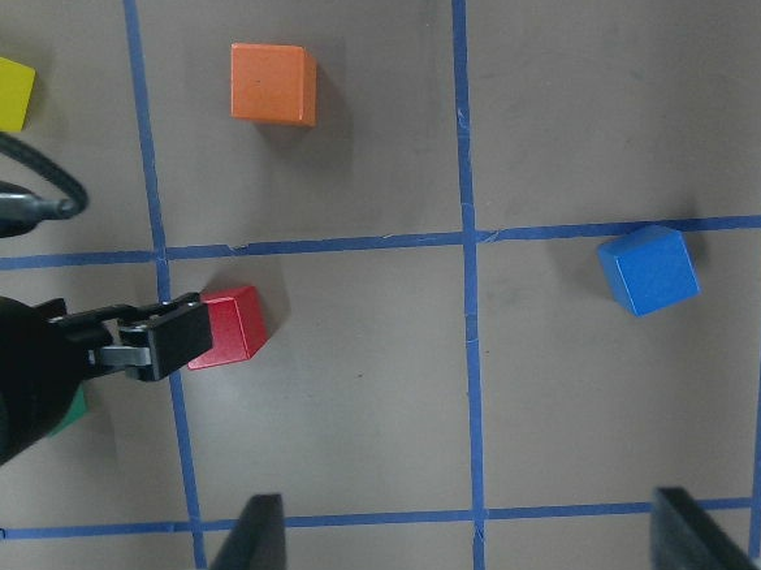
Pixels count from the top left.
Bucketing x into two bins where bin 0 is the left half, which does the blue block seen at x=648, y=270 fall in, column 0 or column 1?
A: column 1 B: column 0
A
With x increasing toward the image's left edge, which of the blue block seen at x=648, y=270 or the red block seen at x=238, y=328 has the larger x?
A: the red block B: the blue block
A
